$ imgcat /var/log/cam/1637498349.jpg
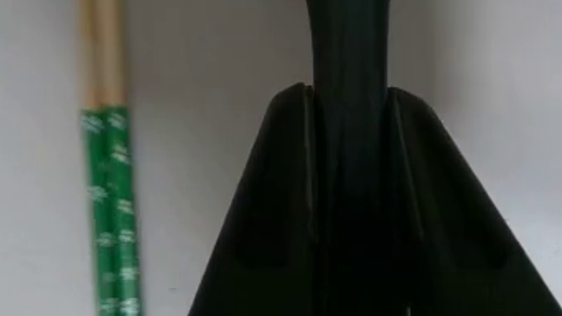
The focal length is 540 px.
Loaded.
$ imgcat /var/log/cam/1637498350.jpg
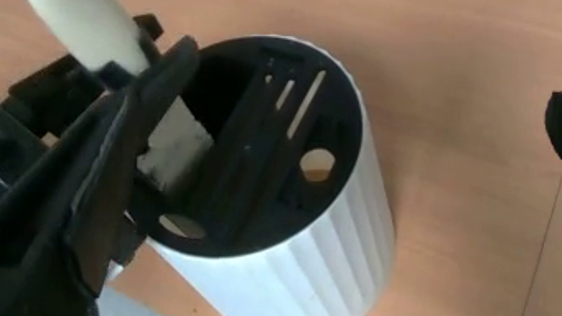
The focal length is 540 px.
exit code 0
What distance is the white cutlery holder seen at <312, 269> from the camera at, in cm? 32
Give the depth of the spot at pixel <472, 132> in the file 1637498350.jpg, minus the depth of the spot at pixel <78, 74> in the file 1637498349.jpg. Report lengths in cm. 31
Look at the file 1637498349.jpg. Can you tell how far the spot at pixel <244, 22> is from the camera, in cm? 18
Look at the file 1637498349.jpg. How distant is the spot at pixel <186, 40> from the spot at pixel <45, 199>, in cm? 8
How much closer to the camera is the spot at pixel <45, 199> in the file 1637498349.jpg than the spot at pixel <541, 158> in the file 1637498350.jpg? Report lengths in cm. 27
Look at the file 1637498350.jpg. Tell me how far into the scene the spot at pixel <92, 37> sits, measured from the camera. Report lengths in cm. 26
